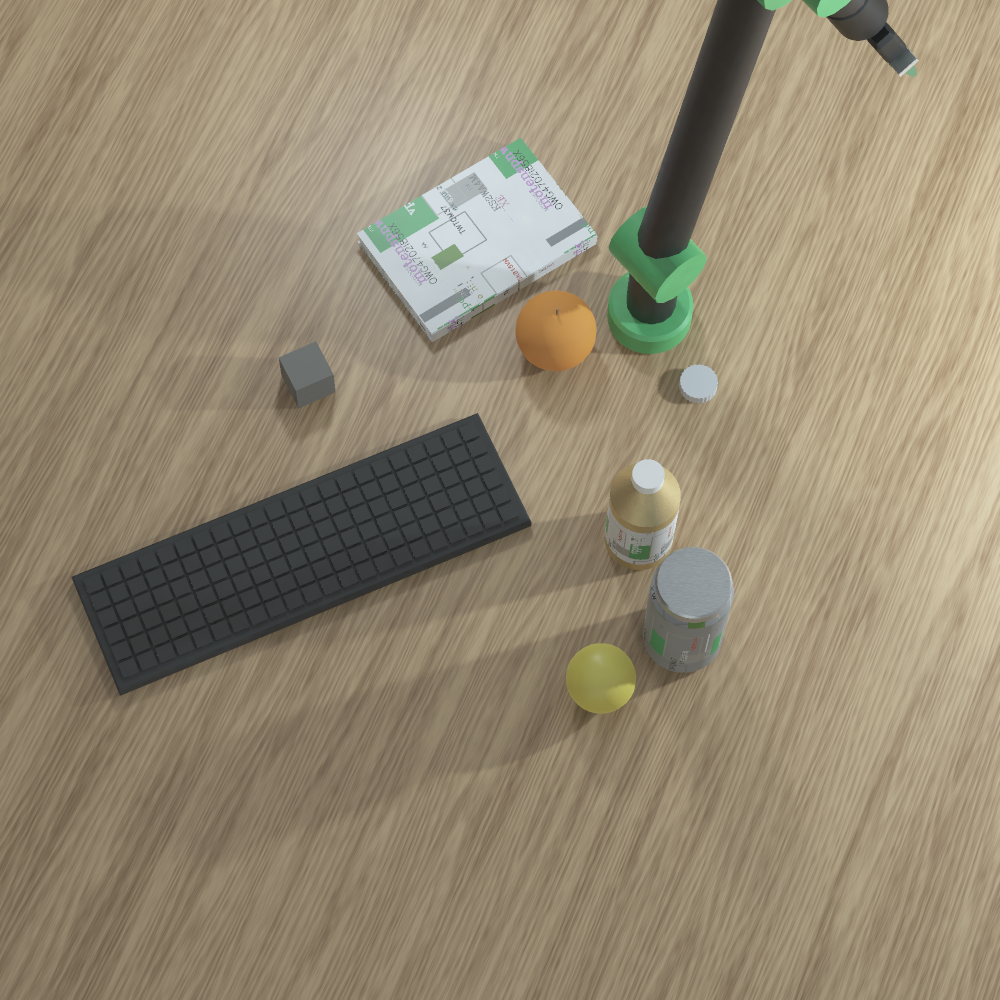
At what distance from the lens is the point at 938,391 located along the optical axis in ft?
8.45

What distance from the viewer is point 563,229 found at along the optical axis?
8.607 feet

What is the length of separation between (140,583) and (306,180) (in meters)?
0.48

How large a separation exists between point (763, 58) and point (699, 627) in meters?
0.72

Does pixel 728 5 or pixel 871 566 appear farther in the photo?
pixel 871 566

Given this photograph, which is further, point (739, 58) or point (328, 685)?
point (328, 685)

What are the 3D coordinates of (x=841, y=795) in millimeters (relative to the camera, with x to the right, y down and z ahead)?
(324, 280, 2407)

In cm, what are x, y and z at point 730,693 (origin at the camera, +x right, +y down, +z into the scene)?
(22.2, 18.6, 244.6)

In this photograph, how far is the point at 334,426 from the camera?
8.379 feet

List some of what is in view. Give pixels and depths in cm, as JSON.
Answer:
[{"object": "ball", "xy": [601, 678], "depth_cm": 238.2}, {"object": "jar", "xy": [687, 609], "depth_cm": 232.1}]

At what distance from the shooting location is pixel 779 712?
2.44 meters

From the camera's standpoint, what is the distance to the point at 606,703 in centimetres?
239.1

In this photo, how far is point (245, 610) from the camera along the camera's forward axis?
8.074 feet

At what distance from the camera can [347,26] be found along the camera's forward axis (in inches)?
107.89

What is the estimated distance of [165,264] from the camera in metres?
2.62

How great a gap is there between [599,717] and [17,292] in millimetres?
747

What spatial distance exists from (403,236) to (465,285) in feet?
0.28

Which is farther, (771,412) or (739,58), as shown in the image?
(771,412)
